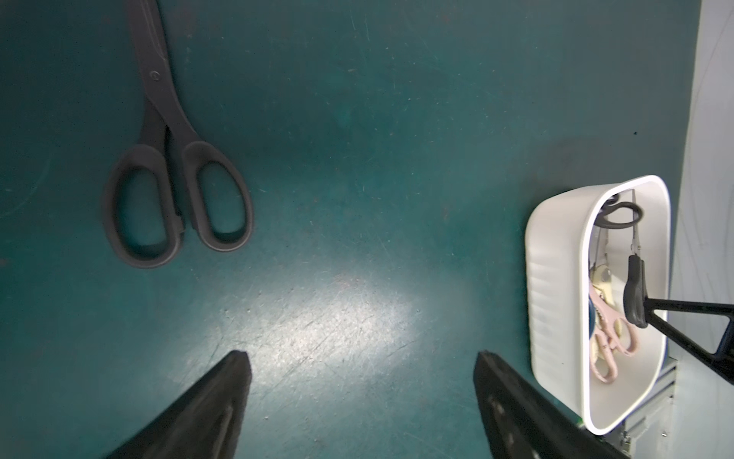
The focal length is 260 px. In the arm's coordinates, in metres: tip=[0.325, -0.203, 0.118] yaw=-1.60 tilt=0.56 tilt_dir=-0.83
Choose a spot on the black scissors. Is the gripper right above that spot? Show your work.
Black scissors: at (200, 153)
Where the gripper would land: (304, 281)
Offset right in the image ≈ -0.061 m
Offset up in the image ≈ 0.083 m
Image right, in the arm's axes = (cos(yaw), sin(yaw)) = (cos(-1.60), sin(-1.60)) = (-0.029, -1.000)
Image up, in the arm's axes = (-sin(yaw), cos(yaw)) = (1.000, -0.029)
Move = offset right · image right + offset up · image up = -0.061 · (-0.029, -1.000) + 0.083 · (1.000, -0.029) = (0.085, 0.059) m
New position = tip + move = (0.325, -0.203) + (0.085, 0.059) = (0.410, -0.144) m
Distance to move = √(0.085² + 0.059²) = 0.103 m
Lined up (within 0.02 m)? 0.103 ≥ 0.02, so no
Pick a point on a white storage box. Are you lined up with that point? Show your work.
White storage box: at (562, 220)
Where the gripper would land: (304, 281)
Offset right in the image ≈ 0.238 m
Offset up in the image ≈ 0.038 m
Image right, in the arm's axes = (cos(yaw), sin(yaw)) = (cos(-1.60), sin(-1.60)) = (-0.029, -1.000)
Image up, in the arm's axes = (-sin(yaw), cos(yaw)) = (1.000, -0.029)
Move = offset right · image right + offset up · image up = 0.238 · (-0.029, -1.000) + 0.038 · (1.000, -0.029) = (0.031, -0.239) m
New position = tip + move = (0.325, -0.203) + (0.031, -0.239) = (0.356, -0.442) m
Distance to move = √(0.031² + (-0.239)²) = 0.241 m
Lined up (within 0.02 m)? 0.241 ≥ 0.02, so no
